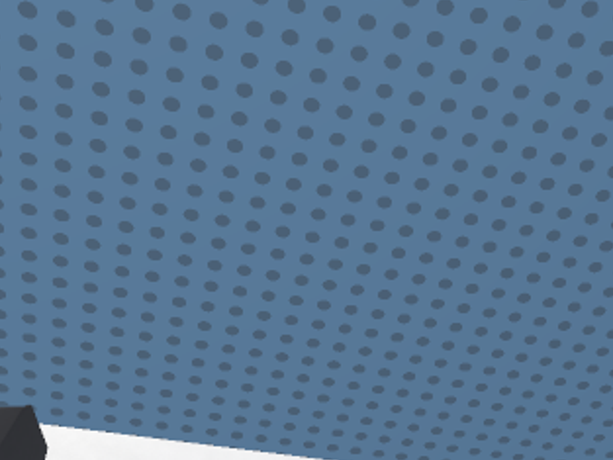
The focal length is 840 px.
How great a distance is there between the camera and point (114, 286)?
10.03 inches

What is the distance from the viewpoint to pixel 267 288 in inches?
9.91

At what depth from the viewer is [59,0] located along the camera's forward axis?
20.1 cm

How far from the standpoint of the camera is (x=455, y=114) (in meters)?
0.211

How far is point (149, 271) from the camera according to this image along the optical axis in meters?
0.250

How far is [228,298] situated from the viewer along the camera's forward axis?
25.5 centimetres

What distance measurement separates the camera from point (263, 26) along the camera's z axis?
200 millimetres

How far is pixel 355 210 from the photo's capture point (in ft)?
0.761

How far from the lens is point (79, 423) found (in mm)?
294
